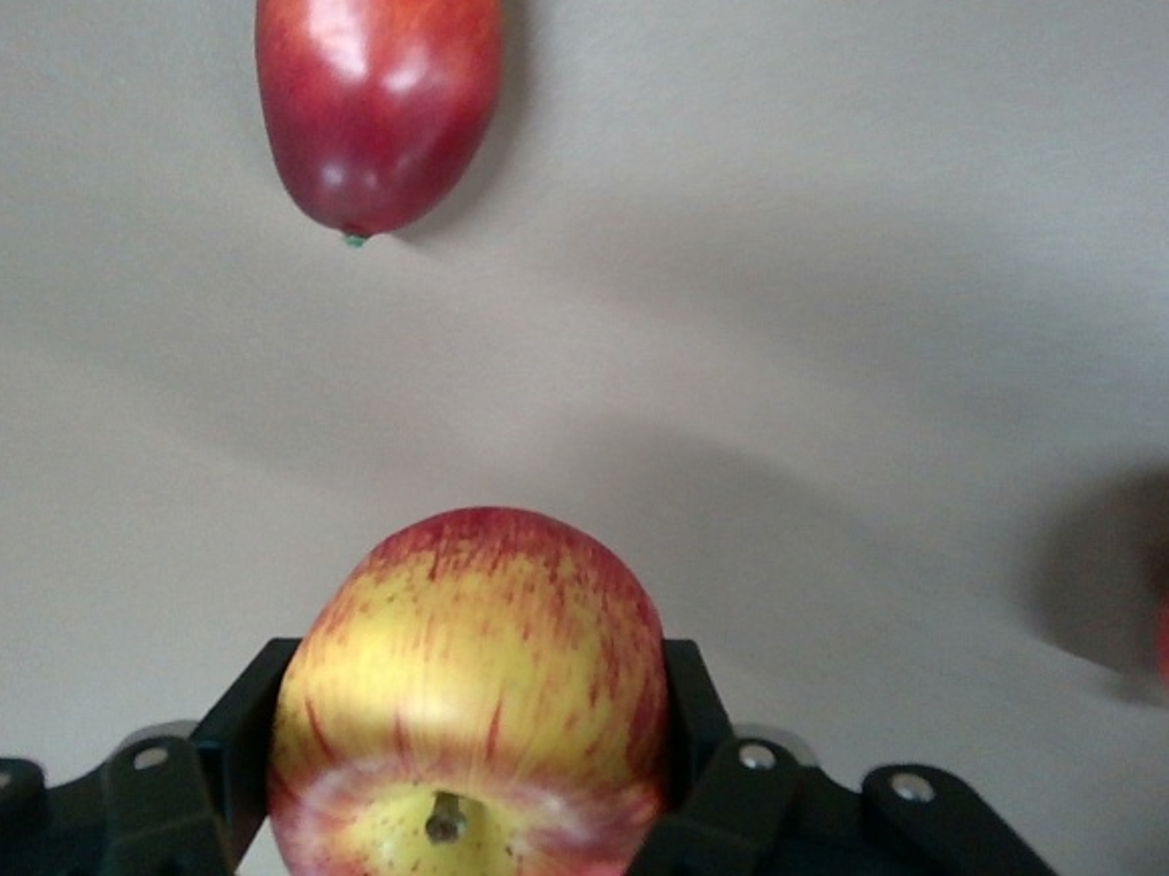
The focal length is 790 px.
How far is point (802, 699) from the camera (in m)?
0.290
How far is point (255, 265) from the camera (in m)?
0.276
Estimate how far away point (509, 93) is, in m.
0.243
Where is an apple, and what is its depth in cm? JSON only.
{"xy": [471, 723], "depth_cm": 11.4}
